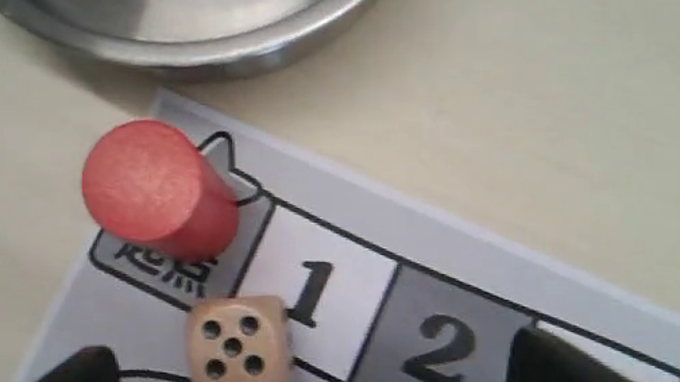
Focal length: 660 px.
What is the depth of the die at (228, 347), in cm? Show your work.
Real size ≈ 3.0 cm
Edges: (188, 352), (289, 340)
Apparent size = √((289 - 188)² + (352 - 340)²) = 102 px
Distance from the camera = focal length · real size / apparent size = 660 · 3.0 / 102 = 19.4 cm
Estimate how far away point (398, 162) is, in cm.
22.9
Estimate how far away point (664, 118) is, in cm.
22.3
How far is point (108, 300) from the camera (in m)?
0.230
